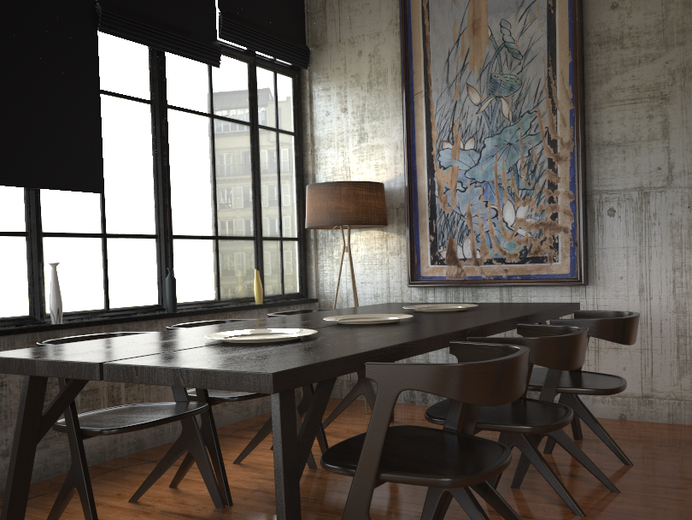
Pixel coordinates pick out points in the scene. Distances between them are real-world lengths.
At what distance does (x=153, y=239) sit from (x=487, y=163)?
9.48ft

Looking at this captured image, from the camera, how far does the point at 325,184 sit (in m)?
6.66

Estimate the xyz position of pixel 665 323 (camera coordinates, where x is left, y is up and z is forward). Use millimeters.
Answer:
(-2529, -502, 5882)

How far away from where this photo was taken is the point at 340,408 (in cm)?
595

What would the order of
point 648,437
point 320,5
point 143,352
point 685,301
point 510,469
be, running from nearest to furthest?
point 143,352 → point 510,469 → point 648,437 → point 685,301 → point 320,5

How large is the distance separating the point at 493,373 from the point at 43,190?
3.67 metres

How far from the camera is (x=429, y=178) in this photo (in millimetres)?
6907

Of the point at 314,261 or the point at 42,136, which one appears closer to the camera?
the point at 42,136

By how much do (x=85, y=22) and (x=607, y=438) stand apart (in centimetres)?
451

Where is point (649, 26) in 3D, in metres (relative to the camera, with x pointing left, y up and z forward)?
(-2.39, 1.84, 5.94)

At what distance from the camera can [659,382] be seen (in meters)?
5.91

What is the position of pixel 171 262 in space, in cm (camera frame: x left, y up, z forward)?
(138, -3, 605)

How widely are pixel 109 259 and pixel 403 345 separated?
10.2ft

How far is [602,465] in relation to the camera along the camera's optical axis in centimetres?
475

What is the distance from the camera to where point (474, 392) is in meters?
2.59

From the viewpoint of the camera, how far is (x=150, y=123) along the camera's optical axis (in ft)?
19.6

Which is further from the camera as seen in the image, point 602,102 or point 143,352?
point 602,102

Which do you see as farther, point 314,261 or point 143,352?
point 314,261

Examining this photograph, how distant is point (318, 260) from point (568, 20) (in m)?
3.21

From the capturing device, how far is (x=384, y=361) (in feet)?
9.99

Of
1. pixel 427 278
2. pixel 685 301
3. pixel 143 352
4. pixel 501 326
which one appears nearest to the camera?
pixel 143 352

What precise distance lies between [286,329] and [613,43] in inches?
156

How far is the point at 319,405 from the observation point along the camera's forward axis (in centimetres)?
283
